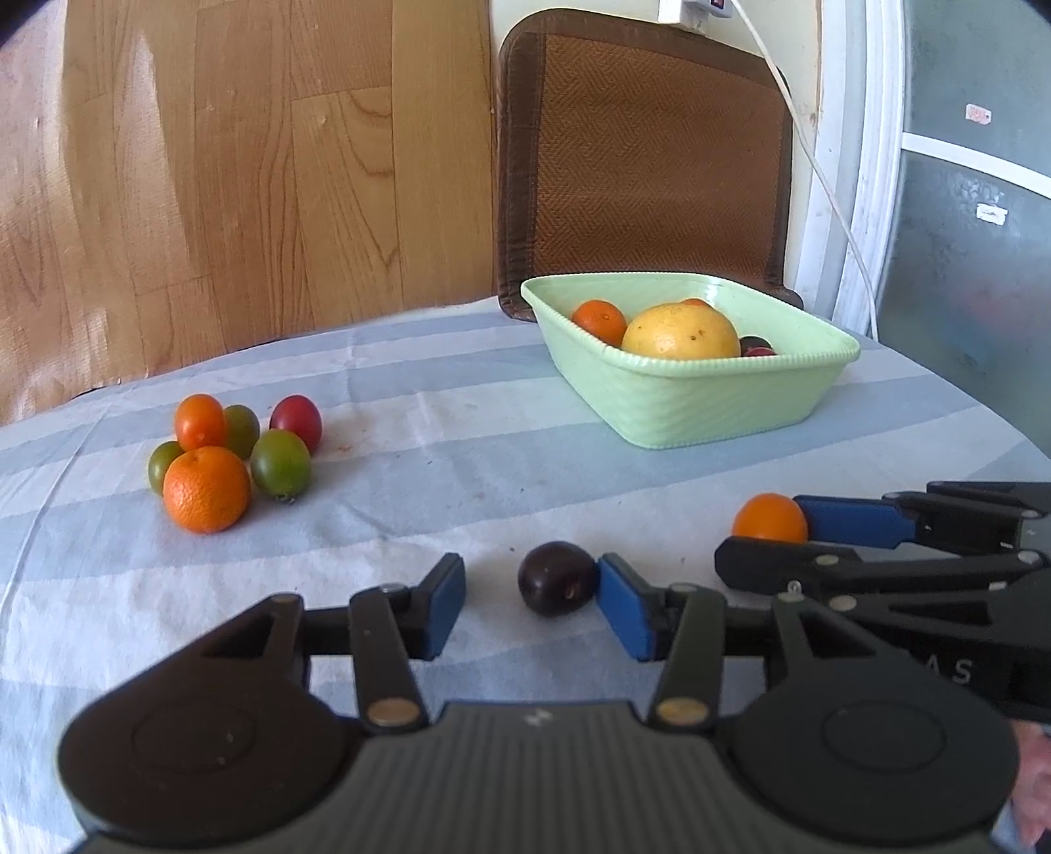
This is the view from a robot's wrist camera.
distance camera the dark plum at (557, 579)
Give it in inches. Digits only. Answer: 5.8
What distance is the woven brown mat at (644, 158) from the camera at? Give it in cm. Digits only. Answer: 42.5
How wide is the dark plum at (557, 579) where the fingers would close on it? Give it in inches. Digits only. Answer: 1.0
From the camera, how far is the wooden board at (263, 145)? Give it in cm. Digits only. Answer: 31.1
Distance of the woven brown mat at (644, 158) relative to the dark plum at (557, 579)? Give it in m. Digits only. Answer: 0.449
